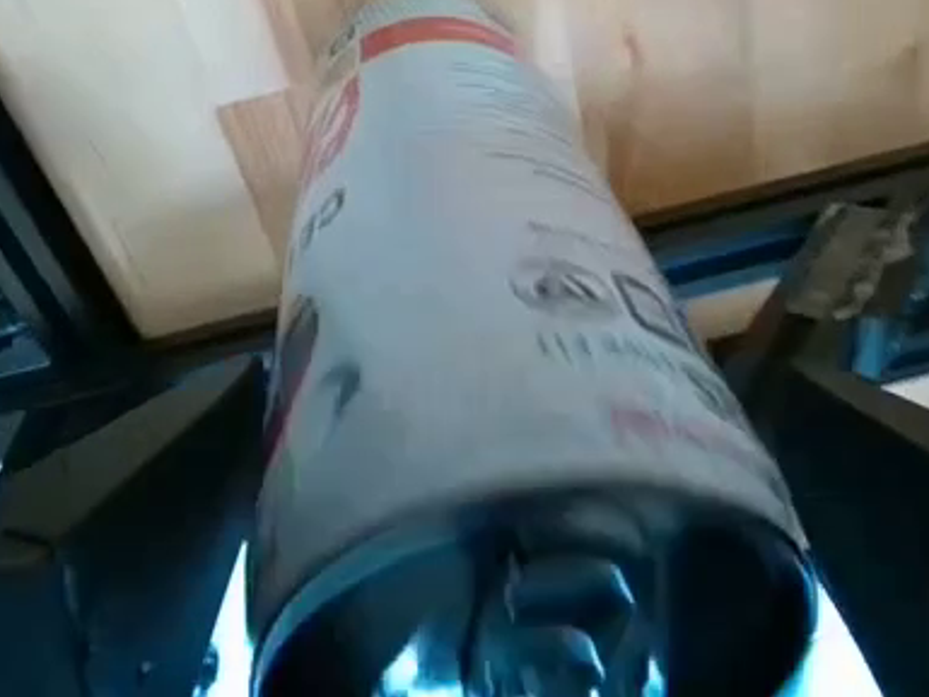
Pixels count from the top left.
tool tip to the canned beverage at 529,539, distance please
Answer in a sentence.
That's about 0.046 m.

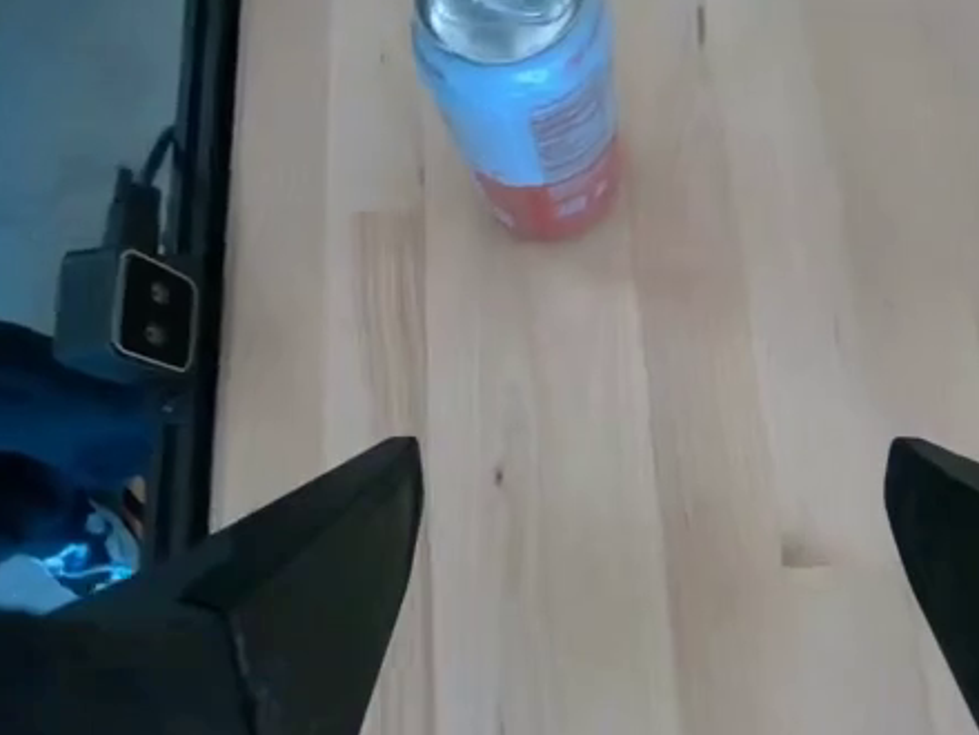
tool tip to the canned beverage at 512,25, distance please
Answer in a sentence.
That's about 0.162 m.

